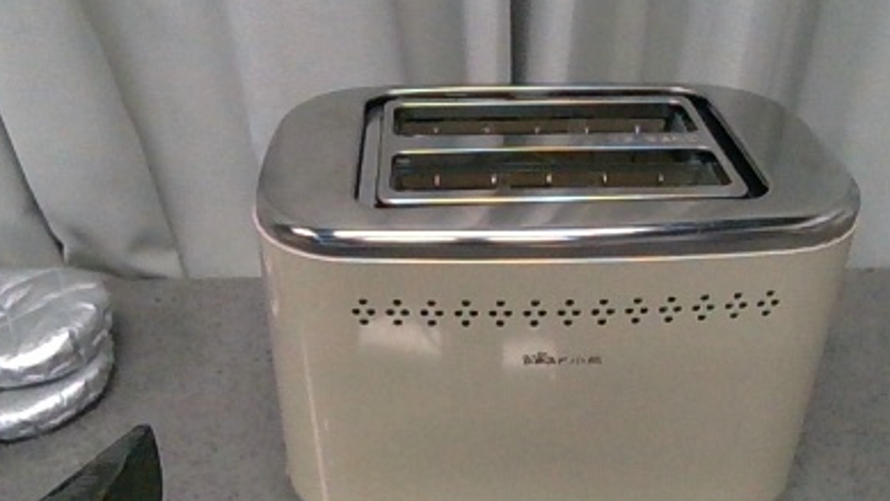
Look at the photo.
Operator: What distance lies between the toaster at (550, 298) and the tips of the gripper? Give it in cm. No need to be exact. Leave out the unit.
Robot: 25
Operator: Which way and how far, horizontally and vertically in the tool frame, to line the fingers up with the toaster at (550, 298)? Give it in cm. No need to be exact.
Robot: right by 3, down by 12
